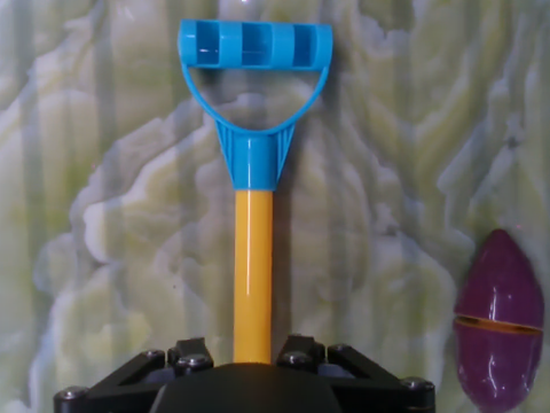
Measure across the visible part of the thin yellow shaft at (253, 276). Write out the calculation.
Real size: about 1.9 cm
Edge pixels: (234, 276), (272, 277)
Apparent size = sqrt((272 - 234)^2 + (277 - 276)^2) = 38 px
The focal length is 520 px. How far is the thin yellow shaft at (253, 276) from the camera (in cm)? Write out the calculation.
Depth = focal length * real size / apparent size = 520 * 1.9 / 38 = 26.0 cm
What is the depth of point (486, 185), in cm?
28.5
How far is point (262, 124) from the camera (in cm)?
27.9
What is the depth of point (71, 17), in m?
0.273
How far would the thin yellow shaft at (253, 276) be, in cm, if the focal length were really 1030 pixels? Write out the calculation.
Depth = focal length * real size / apparent size = 1030 * 1.9 / 38 = 51.5 cm
